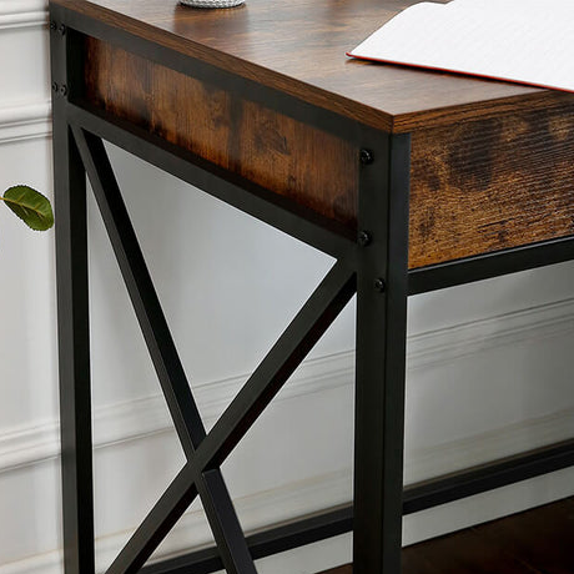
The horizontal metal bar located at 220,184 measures 0.1ft across.
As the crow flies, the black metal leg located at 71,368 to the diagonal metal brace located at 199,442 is 0.8ft.
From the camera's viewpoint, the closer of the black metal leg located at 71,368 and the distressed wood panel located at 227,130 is the distressed wood panel.
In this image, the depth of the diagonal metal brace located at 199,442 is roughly 6.7ft.
